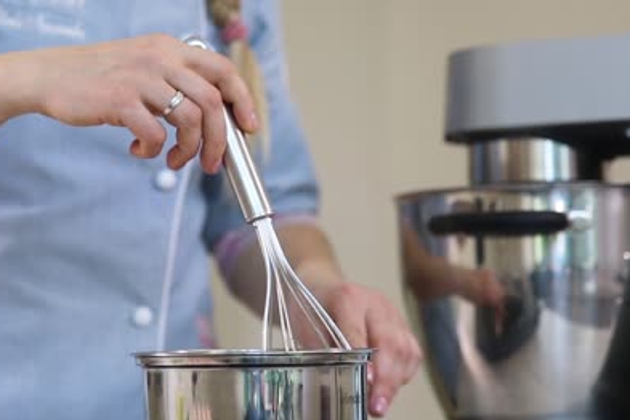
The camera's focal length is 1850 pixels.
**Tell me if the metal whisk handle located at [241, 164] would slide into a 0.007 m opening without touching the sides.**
no

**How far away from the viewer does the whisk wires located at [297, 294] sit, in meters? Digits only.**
1.4

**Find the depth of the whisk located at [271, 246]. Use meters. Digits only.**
1.2

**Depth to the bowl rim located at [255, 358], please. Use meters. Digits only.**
1.1

